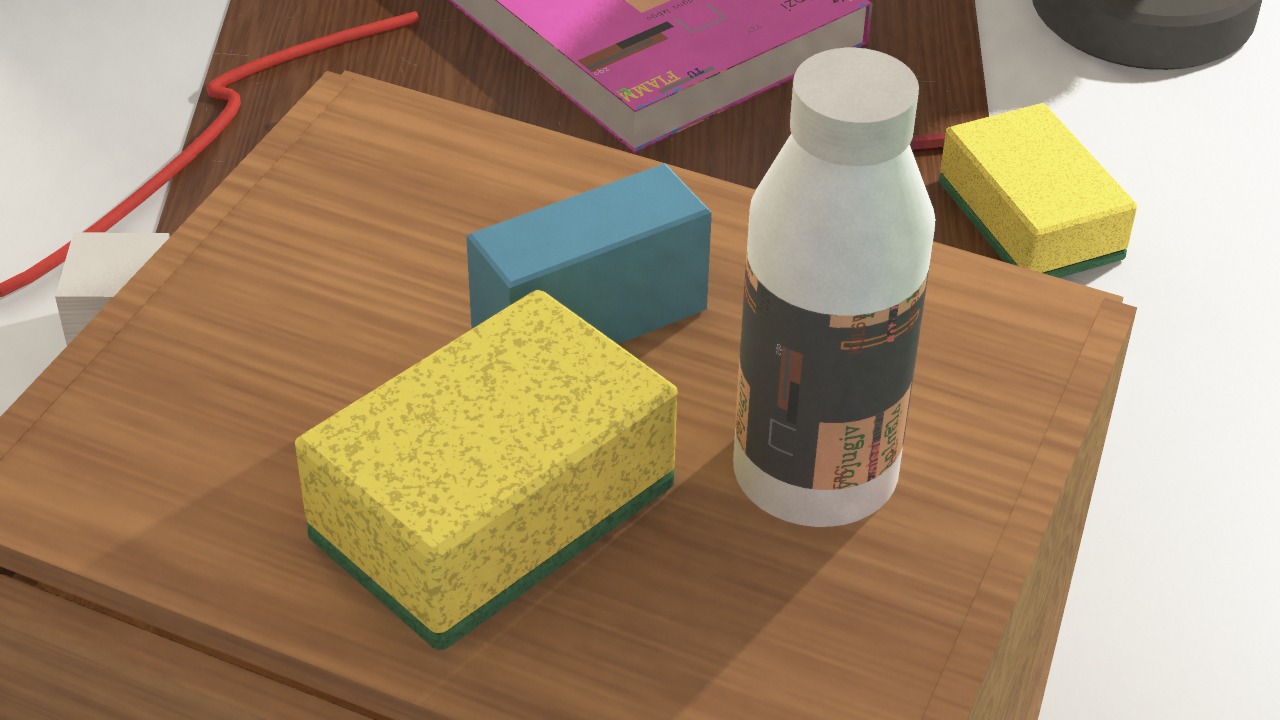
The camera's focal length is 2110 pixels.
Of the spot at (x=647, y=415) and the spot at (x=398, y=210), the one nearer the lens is the spot at (x=647, y=415).
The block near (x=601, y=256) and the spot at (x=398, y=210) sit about 10.0 centimeters from each other.
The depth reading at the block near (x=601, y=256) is 60.1 centimeters.
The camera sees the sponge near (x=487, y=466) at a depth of 54.0 centimeters.
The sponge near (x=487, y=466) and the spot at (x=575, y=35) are 60.8 centimeters apart.
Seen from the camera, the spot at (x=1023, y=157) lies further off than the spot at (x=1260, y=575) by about 14.3 centimeters.
